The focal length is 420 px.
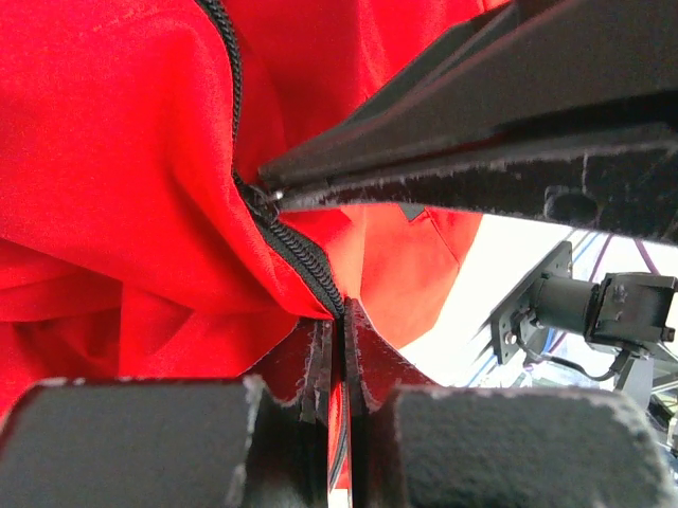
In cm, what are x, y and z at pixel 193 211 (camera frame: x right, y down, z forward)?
(-3.7, -1.2, 10.5)

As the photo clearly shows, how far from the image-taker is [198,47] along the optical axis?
9.1cm

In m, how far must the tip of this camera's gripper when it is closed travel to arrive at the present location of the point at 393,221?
0.123

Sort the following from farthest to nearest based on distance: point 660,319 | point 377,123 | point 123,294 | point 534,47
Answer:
point 660,319
point 123,294
point 377,123
point 534,47

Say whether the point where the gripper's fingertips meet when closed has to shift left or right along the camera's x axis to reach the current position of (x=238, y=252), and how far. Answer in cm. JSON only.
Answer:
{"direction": "left", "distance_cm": 2.6}

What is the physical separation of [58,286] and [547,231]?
1.612 feet

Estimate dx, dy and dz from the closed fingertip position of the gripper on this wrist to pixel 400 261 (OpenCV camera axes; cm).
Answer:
(4.0, -1.6, 11.9)

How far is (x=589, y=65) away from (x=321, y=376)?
7.1 centimetres

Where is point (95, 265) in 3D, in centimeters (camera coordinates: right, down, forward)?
(-6.1, 0.2, 10.3)

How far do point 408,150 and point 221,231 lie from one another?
0.161 ft

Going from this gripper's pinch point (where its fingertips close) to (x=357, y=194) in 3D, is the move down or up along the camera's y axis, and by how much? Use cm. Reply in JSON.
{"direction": "up", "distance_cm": 3.4}

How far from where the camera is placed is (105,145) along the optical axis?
0.093 metres

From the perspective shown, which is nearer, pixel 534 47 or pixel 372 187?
pixel 534 47

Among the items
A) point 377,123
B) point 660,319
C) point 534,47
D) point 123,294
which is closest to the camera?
point 534,47

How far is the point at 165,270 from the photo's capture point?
108 millimetres

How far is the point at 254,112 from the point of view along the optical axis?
0.154 meters

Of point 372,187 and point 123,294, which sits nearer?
point 372,187

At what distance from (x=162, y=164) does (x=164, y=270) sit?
27 mm

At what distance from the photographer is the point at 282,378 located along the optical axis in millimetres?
78

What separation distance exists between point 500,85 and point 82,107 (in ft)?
0.281

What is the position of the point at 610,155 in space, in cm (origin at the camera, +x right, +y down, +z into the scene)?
(4.7, -1.8, 7.1)

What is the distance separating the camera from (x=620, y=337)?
401mm

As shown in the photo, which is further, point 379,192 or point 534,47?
point 379,192

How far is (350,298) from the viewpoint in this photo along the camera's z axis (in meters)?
0.141

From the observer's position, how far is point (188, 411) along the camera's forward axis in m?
0.032

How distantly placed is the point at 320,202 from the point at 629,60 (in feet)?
0.225

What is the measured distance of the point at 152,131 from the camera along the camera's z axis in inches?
3.78
